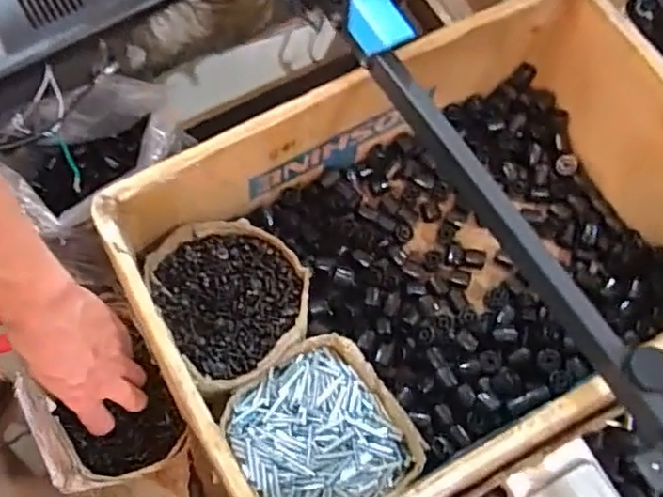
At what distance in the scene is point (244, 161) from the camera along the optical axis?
60.1 centimetres

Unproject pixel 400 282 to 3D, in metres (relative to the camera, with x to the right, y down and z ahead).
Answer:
(0.071, 0.039, 0.703)

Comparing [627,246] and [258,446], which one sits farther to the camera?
[627,246]

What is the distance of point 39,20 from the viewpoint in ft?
1.725

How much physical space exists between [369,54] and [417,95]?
6.1 centimetres

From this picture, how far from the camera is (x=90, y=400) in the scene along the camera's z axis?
534mm

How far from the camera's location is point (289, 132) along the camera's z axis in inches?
23.65

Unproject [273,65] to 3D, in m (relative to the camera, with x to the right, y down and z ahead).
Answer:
(-0.097, -0.286, 1.030)

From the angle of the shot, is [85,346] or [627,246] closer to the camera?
[85,346]

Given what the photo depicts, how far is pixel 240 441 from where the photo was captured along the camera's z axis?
1.808 feet

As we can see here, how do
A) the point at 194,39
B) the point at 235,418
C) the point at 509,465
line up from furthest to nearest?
the point at 194,39 → the point at 235,418 → the point at 509,465

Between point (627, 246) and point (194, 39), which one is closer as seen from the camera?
point (194, 39)

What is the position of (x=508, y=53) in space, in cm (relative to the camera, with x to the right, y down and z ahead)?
(18.3, -20.4, 72.3)

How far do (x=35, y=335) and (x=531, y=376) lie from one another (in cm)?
45.9

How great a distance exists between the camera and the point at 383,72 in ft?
1.816

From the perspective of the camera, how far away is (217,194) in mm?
615

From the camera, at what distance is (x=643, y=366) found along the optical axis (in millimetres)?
451

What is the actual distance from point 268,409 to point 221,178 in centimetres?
22.0

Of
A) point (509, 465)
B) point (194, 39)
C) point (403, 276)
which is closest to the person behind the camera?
point (509, 465)

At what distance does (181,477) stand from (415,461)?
0.251 metres

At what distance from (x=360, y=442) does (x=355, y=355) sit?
0.080 meters

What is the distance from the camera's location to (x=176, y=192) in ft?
1.880

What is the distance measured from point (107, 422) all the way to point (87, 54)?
0.352 meters
